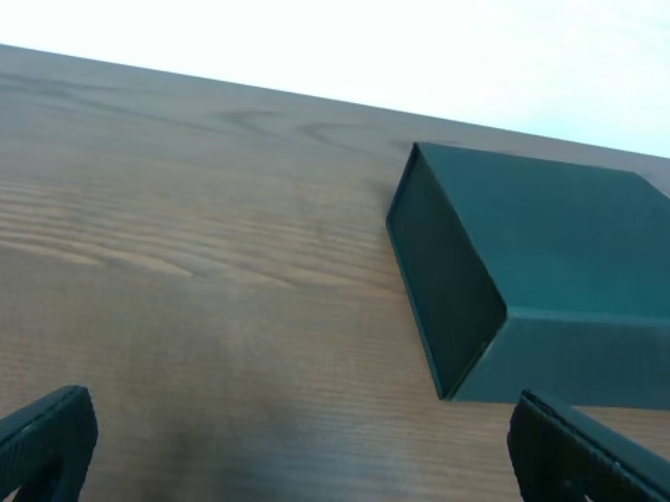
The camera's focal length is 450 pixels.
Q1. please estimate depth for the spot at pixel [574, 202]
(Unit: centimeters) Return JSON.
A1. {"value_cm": 32.9}

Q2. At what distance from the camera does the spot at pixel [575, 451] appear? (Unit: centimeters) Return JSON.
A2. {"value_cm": 7.6}

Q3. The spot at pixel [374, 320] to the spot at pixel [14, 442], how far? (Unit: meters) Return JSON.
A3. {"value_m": 0.267}

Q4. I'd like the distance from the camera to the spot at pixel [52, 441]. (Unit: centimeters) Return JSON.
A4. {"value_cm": 7.6}

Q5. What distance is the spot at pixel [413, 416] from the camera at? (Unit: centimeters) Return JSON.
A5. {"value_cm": 27.1}

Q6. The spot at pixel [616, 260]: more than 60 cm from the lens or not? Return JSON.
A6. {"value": false}

